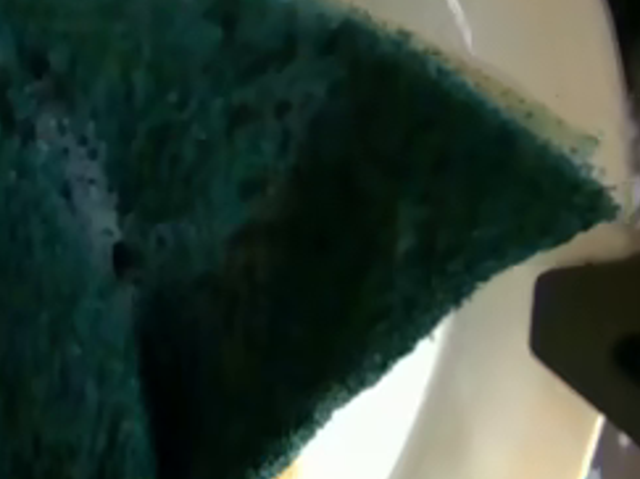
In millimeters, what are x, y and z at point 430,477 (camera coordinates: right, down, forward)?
(20, 44, 167)

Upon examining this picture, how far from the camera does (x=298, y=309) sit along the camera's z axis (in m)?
0.083

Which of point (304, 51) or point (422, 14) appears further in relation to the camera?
point (422, 14)

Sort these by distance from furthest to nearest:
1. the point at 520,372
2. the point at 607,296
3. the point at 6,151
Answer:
the point at 520,372, the point at 607,296, the point at 6,151

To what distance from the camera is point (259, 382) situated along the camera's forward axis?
0.082 meters

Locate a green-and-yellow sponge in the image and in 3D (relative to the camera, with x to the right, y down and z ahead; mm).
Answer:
(111, 211), at (-20, -3, 81)

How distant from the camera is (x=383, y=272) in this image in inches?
3.28

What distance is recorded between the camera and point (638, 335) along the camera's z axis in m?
0.139

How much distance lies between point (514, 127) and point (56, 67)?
0.043 meters

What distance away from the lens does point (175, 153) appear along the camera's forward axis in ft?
0.268

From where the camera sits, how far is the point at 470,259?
8.4 cm

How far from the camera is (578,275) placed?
0.143 meters

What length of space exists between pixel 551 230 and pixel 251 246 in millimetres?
28

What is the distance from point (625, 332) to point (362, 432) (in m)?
0.045

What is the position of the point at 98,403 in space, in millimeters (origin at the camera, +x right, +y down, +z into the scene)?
(-21, 15, 78)

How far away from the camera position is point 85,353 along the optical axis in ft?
0.257

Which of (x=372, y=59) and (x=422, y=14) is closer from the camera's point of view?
(x=372, y=59)

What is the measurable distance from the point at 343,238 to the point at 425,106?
1.4 cm
